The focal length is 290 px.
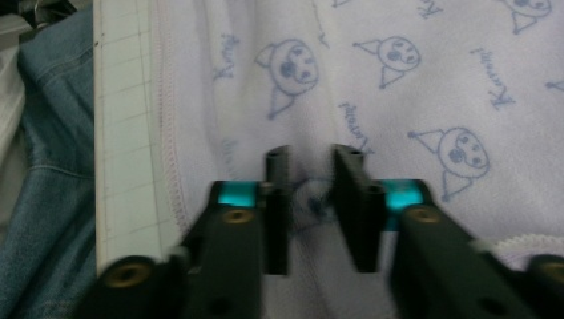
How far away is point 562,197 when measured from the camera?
0.299ft

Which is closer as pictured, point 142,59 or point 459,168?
point 459,168

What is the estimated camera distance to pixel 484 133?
0.103 m

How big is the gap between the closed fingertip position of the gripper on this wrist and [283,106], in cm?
2.9

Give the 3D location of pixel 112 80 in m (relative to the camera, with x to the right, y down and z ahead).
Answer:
(-0.093, -0.043, 0.157)

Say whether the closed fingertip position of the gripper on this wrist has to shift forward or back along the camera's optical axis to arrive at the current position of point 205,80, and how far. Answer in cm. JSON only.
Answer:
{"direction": "forward", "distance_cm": 3.2}

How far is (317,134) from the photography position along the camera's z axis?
4.25 inches

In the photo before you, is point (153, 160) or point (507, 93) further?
point (153, 160)

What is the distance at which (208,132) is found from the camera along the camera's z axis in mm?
125

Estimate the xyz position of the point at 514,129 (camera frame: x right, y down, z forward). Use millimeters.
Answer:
(83, -11, 102)

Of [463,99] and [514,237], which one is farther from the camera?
[463,99]

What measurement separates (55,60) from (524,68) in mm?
373

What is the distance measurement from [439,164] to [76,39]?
357mm

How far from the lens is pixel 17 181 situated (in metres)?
0.220

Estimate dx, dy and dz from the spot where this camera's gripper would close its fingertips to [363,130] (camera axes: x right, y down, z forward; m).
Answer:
(0.023, -0.018, 0.001)

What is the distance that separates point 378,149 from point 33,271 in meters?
0.252

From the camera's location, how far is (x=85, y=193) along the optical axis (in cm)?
25.0

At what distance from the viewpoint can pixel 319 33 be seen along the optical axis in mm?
141

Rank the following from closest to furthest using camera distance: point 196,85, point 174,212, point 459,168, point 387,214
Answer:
point 387,214, point 459,168, point 174,212, point 196,85

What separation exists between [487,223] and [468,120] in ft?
0.125

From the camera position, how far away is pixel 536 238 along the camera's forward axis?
8.7 centimetres

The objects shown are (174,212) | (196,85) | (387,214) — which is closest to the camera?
(387,214)

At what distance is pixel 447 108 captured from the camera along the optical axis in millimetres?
109

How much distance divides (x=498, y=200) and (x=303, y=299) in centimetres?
7.0

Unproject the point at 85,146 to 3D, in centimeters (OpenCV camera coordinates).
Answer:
(-18.7, -1.2, 27.5)

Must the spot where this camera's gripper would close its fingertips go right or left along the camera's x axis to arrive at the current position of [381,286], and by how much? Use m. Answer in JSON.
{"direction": "right", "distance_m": 0.021}

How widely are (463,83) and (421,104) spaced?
0.069 feet
